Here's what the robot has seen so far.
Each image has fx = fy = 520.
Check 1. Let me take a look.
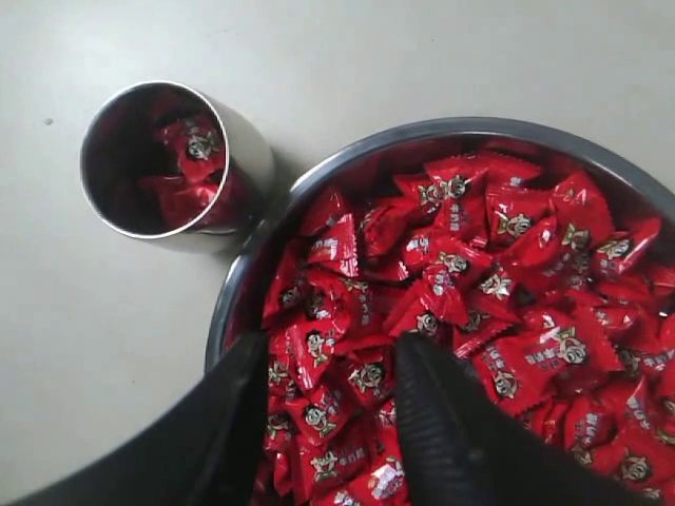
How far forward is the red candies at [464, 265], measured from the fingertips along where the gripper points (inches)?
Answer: Approximately 4 inches
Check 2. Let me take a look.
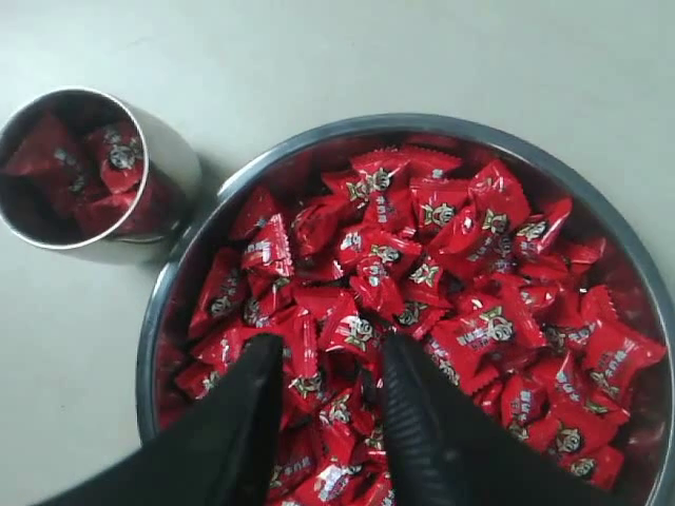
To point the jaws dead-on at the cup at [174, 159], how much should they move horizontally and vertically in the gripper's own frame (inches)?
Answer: Left by 3 inches / up by 1 inch
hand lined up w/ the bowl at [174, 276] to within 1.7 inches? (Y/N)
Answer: N
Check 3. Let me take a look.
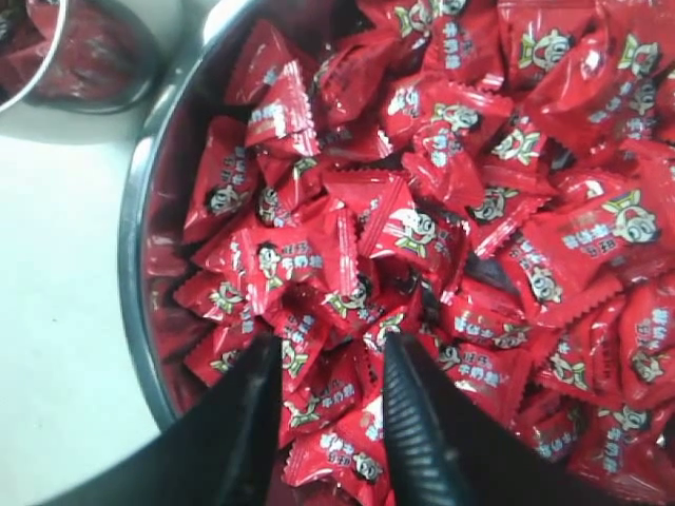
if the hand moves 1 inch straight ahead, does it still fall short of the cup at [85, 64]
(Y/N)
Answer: Y
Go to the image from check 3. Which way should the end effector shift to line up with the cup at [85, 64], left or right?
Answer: Left
